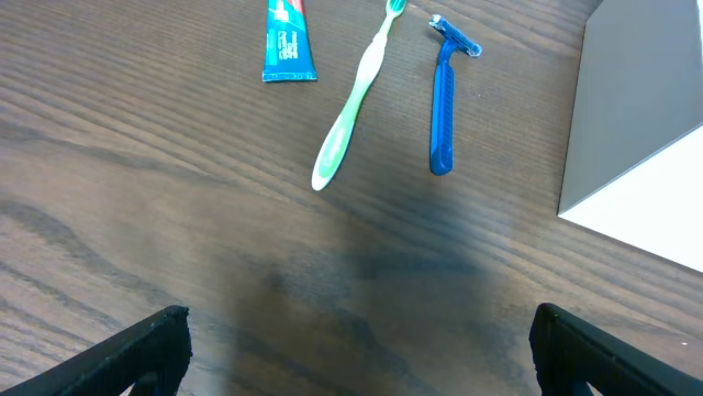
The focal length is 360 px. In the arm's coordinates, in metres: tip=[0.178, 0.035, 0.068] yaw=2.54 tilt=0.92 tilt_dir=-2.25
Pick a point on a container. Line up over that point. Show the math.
Container: pixel (643, 144)
Where the gripper would land: (333, 346)
Error right in the image ≈ 0.127 m
Error up in the image ≈ 0.078 m
Image right, in the arm's axes = (cos(yaw), sin(yaw)) = (cos(2.54), sin(2.54)) = (-0.824, 0.566)
Image up, in the arm's axes = (-sin(yaw), cos(yaw)) = (-0.566, -0.824)
Move = error right × image right + error up × image up = 0.127 × (-0.824, 0.566) + 0.078 × (-0.566, -0.824) = (-0.149, 0.008) m
Target = tip + move = (0.178, 0.035) + (-0.149, 0.008) = (0.029, 0.043) m
Distance to move = √((-0.149)² + 0.008²) = 0.149 m
Already lined up (within 0.02 m)? 0.149 ≥ 0.02, so no
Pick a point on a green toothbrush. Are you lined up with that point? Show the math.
Green toothbrush: pixel (357, 100)
Where the gripper would land: (333, 346)
Error right in the image ≈ 0.010 m
Error up in the image ≈ 0.148 m
Image right, in the arm's axes = (cos(yaw), sin(yaw)) = (cos(2.54), sin(2.54)) = (-0.824, 0.566)
Image up, in the arm's axes = (-sin(yaw), cos(yaw)) = (-0.566, -0.824)
Move = error right × image right + error up × image up = 0.010 × (-0.824, 0.566) + 0.148 × (-0.566, -0.824) = (-0.092, -0.116) m
Target = tip + move = (0.178, 0.035) + (-0.092, -0.116) = (0.086, -0.081) m
Distance to move = √((-0.092)² + (-0.116)²) = 0.148 m
Lined up (within 0.02 m)? 0.148 ≥ 0.02, so no
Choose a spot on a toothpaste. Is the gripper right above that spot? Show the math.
Toothpaste: pixel (288, 45)
Where the gripper would land: (333, 346)
Error right in the image ≈ -0.037 m
Error up in the image ≈ 0.186 m
Image right, in the arm's axes = (cos(yaw), sin(yaw)) = (cos(2.54), sin(2.54)) = (-0.824, 0.566)
Image up, in the arm's axes = (-sin(yaw), cos(yaw)) = (-0.566, -0.824)
Move = error right × image right + error up × image up = -0.037 × (-0.824, 0.566) + 0.186 × (-0.566, -0.824) = (-0.075, -0.174) m
Target = tip + move = (0.178, 0.035) + (-0.075, -0.174) = (0.103, -0.139) m
Distance to move = √((-0.075)² + (-0.174)²) = 0.189 m
Lined up (within 0.02 m)? 0.189 ≥ 0.02, so no
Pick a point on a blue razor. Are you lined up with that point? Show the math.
Blue razor: pixel (442, 105)
Where the gripper would land: (333, 346)
Error right in the image ≈ 0.066 m
Error up in the image ≈ 0.147 m
Image right, in the arm's axes = (cos(yaw), sin(yaw)) = (cos(2.54), sin(2.54)) = (-0.824, 0.566)
Image up, in the arm's axes = (-sin(yaw), cos(yaw)) = (-0.566, -0.824)
Move = error right × image right + error up × image up = 0.066 × (-0.824, 0.566) + 0.147 × (-0.566, -0.824) = (-0.138, -0.084) m
Target = tip + move = (0.178, 0.035) + (-0.138, -0.084) = (0.040, -0.049) m
Distance to move = √((-0.138)² + (-0.084)²) = 0.162 m
Lined up (within 0.02 m)? 0.162 ≥ 0.02, so no
